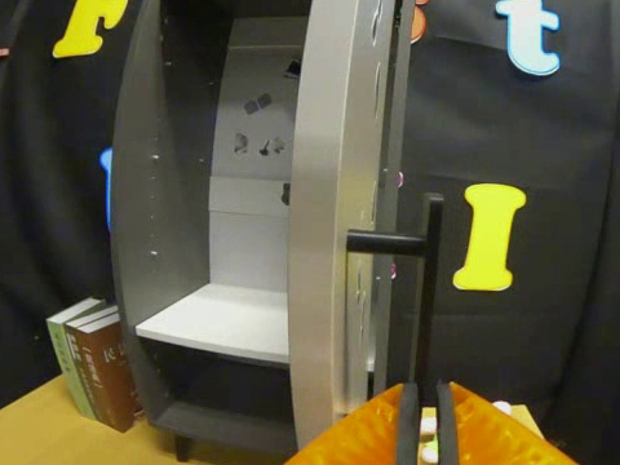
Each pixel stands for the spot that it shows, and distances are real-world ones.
Q: I'd like to know the distance between pixel (579, 88) and pixel (609, 392). Roughly is fine.
A: 99 centimeters
Q: Estimate depth: the grey cabinet at (196, 204). Roughly is fine. Not visible? Then just say 'absent'.
A: 78 centimeters
